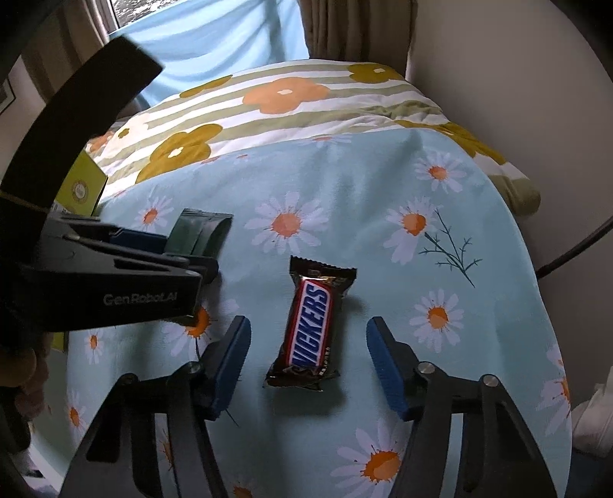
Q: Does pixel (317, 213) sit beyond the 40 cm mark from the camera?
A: no
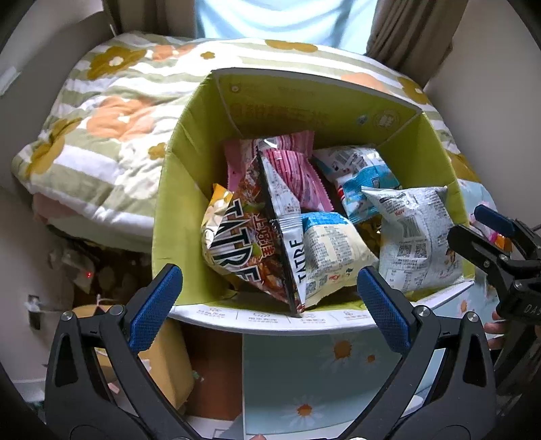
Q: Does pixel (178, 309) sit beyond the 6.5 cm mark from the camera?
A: yes
